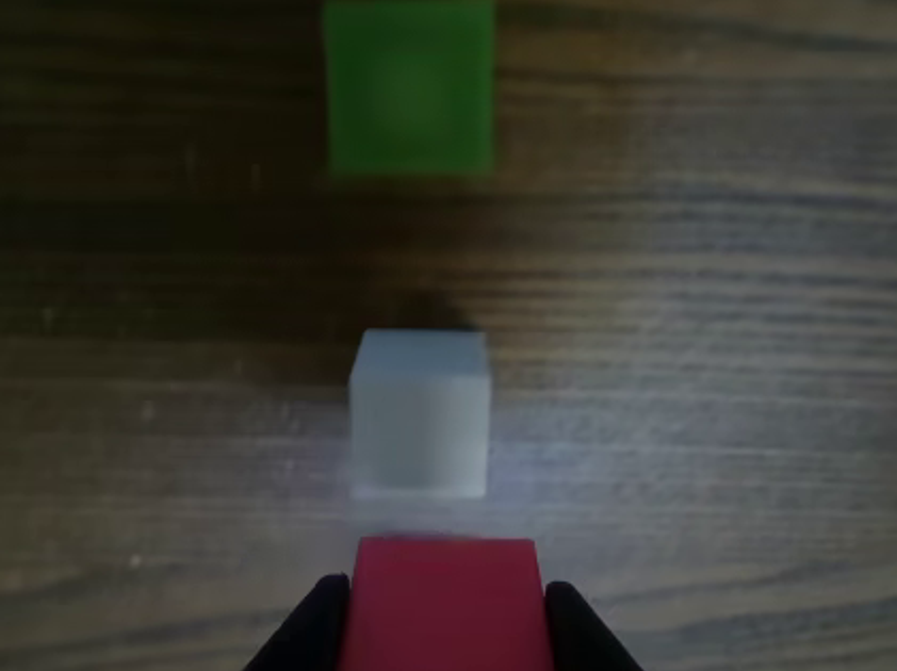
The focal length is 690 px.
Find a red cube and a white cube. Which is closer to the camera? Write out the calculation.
Red cube: at (446, 631), depth ~ 8.6 cm
White cube: at (425, 412), depth ~ 13.5 cm
Compare the depths: 8.6 < 13.5
Closer to the camera: red cube
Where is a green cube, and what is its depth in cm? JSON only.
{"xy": [405, 82], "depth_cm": 10.9}
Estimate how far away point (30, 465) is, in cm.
16.4
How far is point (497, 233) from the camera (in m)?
0.145
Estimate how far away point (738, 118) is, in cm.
13.7
